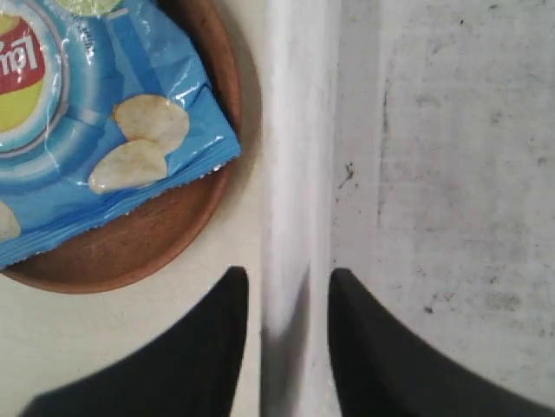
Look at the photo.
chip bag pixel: (88, 114)
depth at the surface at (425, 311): 16.5 cm
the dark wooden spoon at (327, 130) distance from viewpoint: no dark wooden spoon in view
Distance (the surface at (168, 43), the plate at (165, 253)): 7.6 cm
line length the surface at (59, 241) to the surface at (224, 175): 6.6 cm
